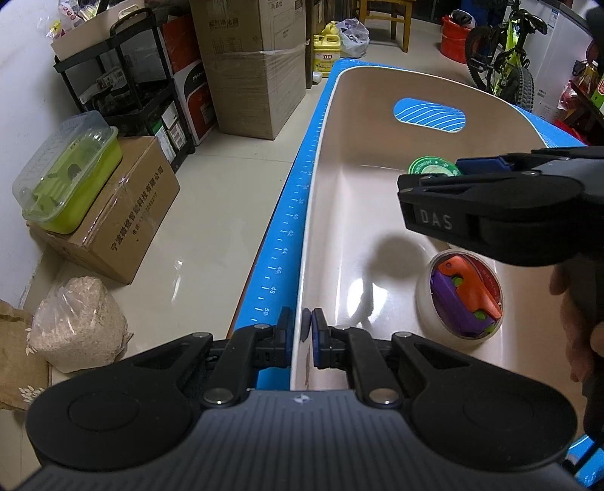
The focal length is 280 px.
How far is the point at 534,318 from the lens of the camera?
0.588 ft

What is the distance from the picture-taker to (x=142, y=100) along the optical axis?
2.236ft

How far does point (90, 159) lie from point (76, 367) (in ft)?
1.76

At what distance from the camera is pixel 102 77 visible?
2.119ft

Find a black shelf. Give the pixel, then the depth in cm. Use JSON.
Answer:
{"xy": [124, 84], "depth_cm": 63.7}

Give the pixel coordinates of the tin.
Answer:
(430, 167)

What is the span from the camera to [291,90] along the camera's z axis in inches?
38.52

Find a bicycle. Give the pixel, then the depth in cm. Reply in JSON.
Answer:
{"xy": [502, 57], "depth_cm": 66.0}

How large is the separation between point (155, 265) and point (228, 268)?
234 mm

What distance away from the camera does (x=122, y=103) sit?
67.7cm

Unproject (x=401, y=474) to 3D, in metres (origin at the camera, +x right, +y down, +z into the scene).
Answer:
(0.016, 0.037, 0.033)

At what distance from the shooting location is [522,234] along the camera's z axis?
2.59 inches

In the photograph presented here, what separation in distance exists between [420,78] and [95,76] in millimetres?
1058

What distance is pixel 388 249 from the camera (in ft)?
0.82

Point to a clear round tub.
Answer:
[458, 294]

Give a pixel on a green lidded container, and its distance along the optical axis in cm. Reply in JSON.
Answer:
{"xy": [68, 173], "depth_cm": 50.7}

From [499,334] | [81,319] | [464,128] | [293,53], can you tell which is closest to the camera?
[499,334]

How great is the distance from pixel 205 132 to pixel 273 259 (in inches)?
37.90

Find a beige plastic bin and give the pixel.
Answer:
(328, 210)

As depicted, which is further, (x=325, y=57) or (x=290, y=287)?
(x=325, y=57)

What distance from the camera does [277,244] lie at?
250 millimetres

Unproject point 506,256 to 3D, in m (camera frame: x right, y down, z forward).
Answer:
(0.066, 0.003, 0.074)
